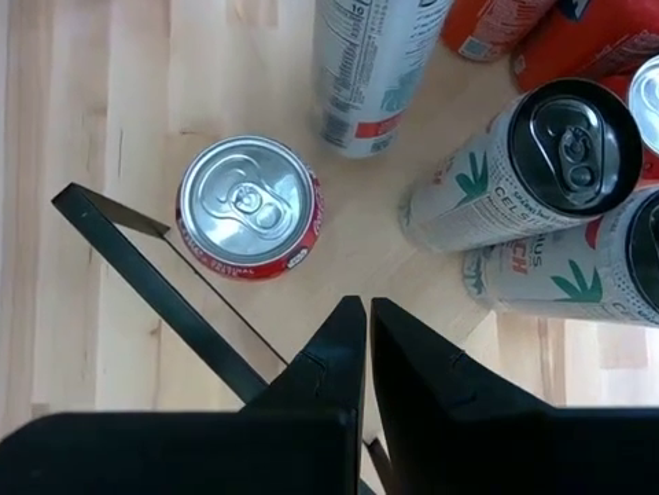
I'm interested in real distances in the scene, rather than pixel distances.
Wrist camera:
Point (481,358) lies at a distance from point (442,348) of about 30.9 centimetres.
In camera coordinates, point (238,77) has a depth of 36.0 centimetres.
The estimated distance from point (47,238) to point (416,314) is 28.0 centimetres.
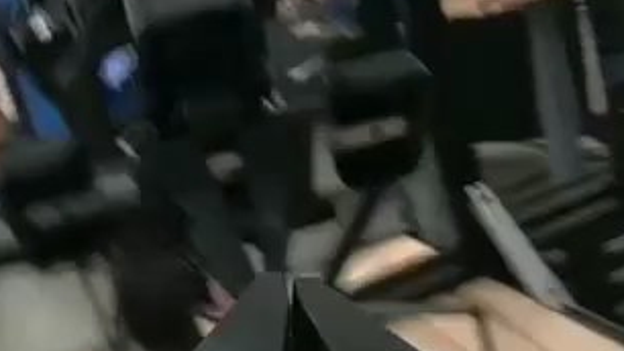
Point (576,21) lies at a distance from point (443,264) of about 181.3 centimetres.
In camera coordinates, point (596,284) has a depth of 81.9 centimetres.
The estimated distance from point (264,319) to point (443,98) is 65.8 centimetres.
